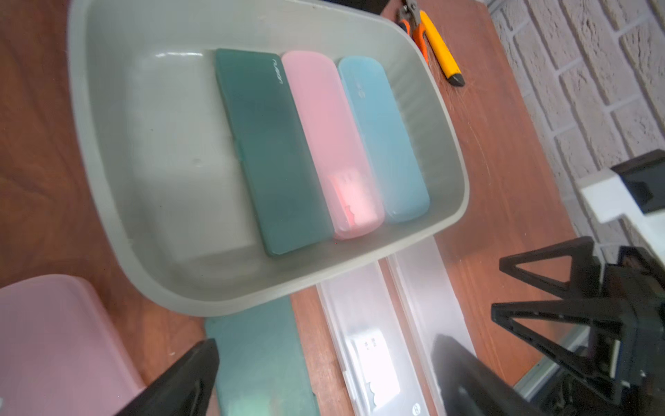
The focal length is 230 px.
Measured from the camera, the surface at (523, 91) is 60.1 cm away.
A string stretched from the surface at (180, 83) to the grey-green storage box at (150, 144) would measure 6.8 cm.
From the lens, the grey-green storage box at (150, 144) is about 20.2 cm away.
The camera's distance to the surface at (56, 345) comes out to 14.6 cm.
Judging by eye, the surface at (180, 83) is 22.6 cm from the camera.
